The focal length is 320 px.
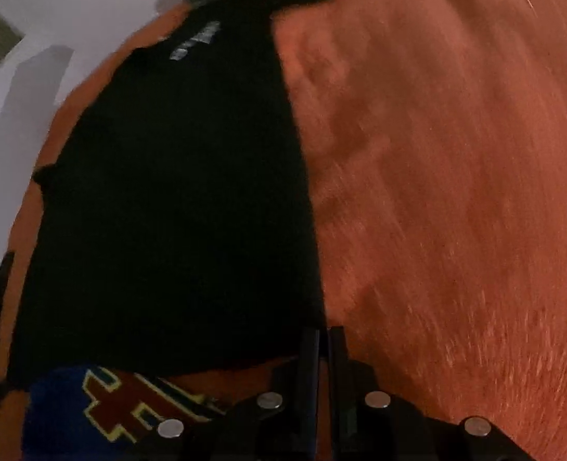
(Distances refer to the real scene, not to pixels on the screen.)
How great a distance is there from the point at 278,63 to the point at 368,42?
0.304 ft

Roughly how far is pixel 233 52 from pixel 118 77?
1.274ft

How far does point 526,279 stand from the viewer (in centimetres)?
10.4

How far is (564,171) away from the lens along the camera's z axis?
0.109 metres

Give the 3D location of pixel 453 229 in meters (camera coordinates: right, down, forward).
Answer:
(0.078, -0.001, 0.133)

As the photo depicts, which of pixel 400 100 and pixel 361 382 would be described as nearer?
pixel 361 382

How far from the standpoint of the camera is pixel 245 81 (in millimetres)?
297

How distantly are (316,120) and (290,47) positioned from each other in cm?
13.8

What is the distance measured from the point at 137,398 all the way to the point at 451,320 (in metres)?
0.179

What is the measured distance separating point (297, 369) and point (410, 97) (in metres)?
0.178

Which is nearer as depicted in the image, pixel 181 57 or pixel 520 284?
pixel 520 284

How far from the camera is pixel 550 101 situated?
4.92 inches

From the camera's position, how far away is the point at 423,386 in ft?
0.360

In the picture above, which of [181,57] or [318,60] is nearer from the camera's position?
[318,60]

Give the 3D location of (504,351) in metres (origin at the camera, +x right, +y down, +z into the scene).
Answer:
(0.086, 0.047, 0.097)

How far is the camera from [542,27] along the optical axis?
14.5 cm

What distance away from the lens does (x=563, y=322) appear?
8.8 centimetres

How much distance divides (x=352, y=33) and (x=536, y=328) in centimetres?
28.7

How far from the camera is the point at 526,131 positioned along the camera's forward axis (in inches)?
5.05

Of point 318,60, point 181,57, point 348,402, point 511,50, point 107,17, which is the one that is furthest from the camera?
point 107,17

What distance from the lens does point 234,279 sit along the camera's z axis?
185mm

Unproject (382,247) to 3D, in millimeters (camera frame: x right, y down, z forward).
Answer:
(48, 8, 151)

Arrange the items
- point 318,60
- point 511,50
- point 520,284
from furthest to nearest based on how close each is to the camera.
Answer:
point 318,60 → point 511,50 → point 520,284
